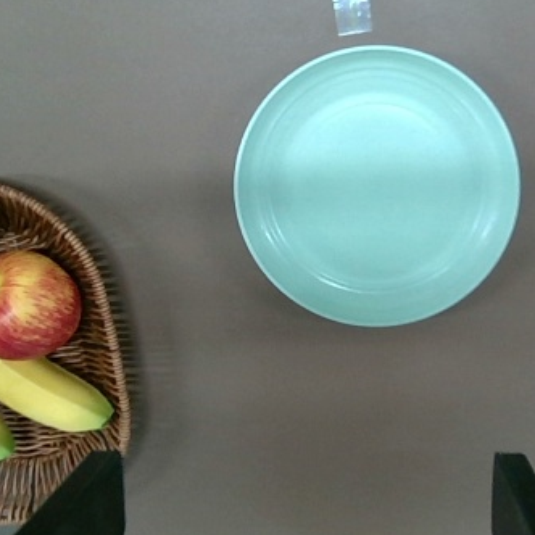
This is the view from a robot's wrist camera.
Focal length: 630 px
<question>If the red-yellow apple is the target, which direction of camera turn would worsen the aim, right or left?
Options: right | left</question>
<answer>right</answer>
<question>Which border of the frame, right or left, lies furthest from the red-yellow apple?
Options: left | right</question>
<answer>right</answer>
